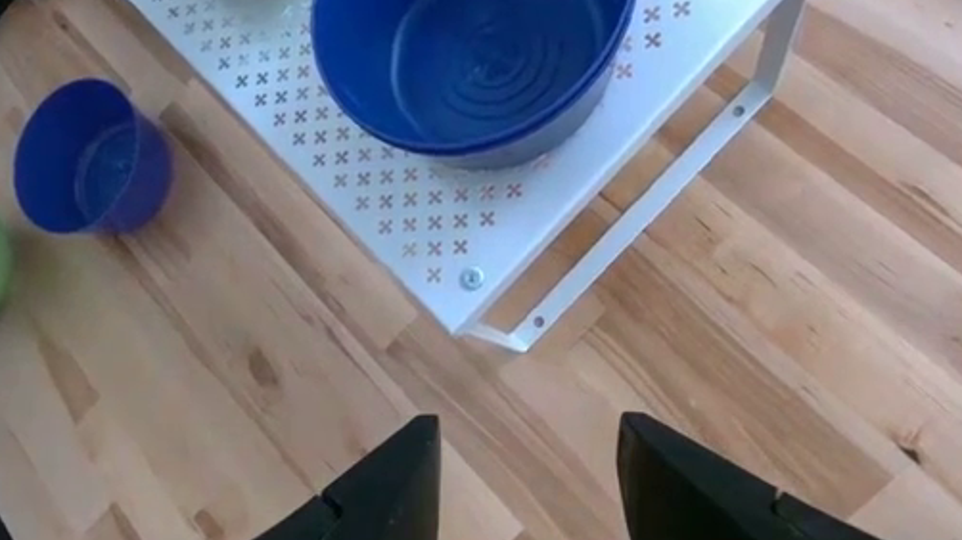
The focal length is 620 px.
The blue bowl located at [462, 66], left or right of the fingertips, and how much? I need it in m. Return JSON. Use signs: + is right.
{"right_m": -0.017}
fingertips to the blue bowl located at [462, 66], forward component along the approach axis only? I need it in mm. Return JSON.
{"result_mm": 185}
